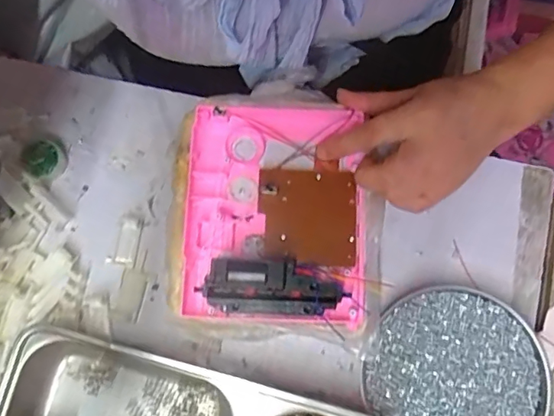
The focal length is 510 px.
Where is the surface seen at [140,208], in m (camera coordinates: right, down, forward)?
(-0.114, 0.000, 0.428)

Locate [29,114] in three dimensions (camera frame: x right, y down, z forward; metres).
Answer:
(-0.215, -0.081, 0.443)

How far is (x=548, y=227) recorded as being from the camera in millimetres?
415

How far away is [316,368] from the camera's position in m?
0.400

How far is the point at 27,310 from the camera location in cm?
39.8

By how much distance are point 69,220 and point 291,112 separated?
20.4 cm

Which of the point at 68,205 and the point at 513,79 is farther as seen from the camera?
the point at 68,205

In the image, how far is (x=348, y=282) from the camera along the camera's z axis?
1.214 feet

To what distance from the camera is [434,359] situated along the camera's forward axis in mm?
389

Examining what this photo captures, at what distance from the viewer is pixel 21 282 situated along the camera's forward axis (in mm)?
412

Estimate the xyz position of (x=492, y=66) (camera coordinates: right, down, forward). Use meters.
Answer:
(0.159, -0.104, 0.375)

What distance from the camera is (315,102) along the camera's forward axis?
40.7 centimetres

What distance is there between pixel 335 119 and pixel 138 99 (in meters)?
0.173

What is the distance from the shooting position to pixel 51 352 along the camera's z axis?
39.4 cm

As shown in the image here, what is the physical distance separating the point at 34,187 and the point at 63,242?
51 millimetres

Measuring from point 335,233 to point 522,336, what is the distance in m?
0.160

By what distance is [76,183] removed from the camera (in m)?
0.430

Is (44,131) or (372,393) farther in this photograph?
(44,131)

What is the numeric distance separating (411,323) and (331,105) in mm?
181

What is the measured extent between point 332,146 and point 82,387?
26.6cm

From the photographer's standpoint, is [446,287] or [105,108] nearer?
[446,287]
